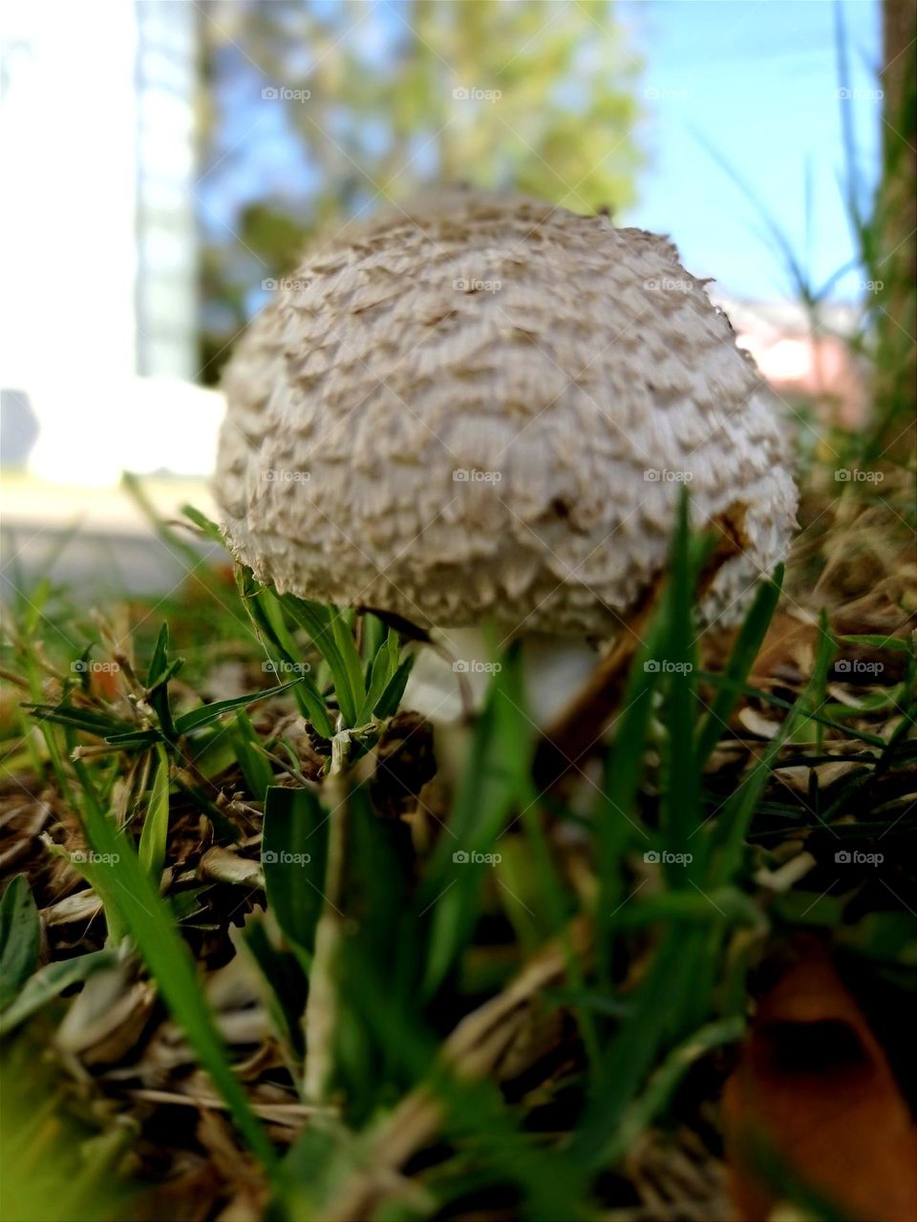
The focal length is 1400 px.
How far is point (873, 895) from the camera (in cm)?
19.5
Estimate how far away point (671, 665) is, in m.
0.163
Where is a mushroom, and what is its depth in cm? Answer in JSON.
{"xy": [494, 434], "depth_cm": 18.6}
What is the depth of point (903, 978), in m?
0.175
